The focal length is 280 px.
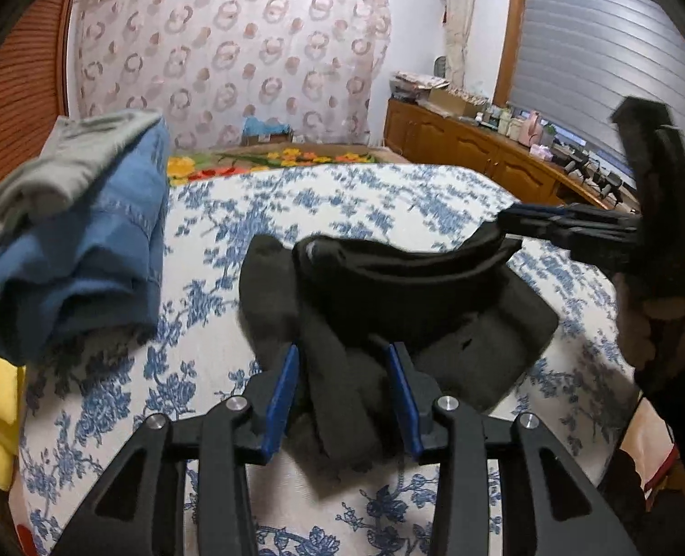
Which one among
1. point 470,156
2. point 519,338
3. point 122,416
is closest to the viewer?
point 122,416

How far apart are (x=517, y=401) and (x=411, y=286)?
11.2 centimetres

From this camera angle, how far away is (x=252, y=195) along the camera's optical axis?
29.5cm

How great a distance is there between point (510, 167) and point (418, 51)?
1.41 meters

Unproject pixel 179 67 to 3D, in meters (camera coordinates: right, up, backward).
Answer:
(-1.048, 1.354, -1.170)

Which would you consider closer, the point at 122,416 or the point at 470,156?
the point at 122,416

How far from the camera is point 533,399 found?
0.15 meters

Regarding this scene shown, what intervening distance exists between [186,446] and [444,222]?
0.31 m

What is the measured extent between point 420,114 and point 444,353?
2.01 meters

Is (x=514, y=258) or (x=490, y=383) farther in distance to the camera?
(x=514, y=258)

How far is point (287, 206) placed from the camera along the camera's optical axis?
28.4 cm

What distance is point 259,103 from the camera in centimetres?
160.3

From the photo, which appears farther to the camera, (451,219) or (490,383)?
(451,219)

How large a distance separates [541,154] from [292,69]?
1.65 meters

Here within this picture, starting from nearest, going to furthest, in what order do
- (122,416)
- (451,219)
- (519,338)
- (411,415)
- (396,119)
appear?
(411,415), (122,416), (519,338), (451,219), (396,119)

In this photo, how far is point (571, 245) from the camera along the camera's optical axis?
0.11m

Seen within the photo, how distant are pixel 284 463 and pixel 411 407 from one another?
0.08 m

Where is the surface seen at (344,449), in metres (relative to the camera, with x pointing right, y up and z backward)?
(0.001, -0.073, -0.103)

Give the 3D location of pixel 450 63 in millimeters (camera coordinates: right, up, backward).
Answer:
(808, 1612, -1518)

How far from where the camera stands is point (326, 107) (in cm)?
178.2

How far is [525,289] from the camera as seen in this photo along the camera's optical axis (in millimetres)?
195

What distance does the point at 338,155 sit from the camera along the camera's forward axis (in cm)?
123.7

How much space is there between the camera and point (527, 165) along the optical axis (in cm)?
108.4
